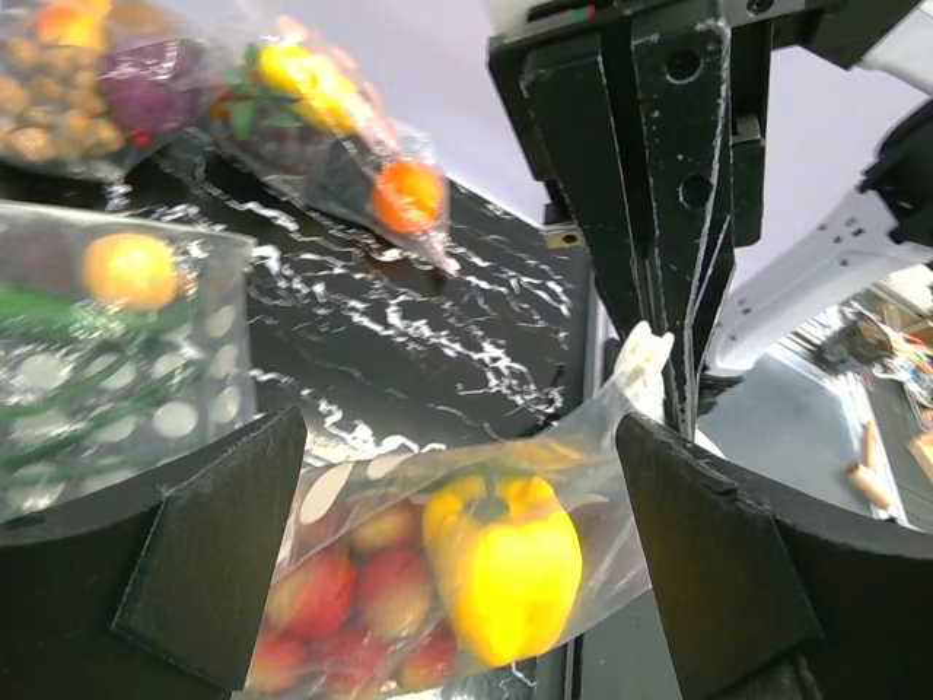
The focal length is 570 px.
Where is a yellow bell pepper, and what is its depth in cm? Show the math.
Position in the image: (289, 69)
Edge pixels: (293, 106), (333, 62)
Apparent size = √((333 − 293)² + (106 − 62)²) = 59 px
True size ≈ 5.6 cm
Depth = focal length × true size ÷ apparent size = 570 × 5.6 ÷ 59 = 54.1 cm
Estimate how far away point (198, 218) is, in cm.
52.6
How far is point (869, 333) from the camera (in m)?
0.919
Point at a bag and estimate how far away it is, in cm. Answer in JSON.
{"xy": [124, 343], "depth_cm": 42.6}
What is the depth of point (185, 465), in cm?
10.1
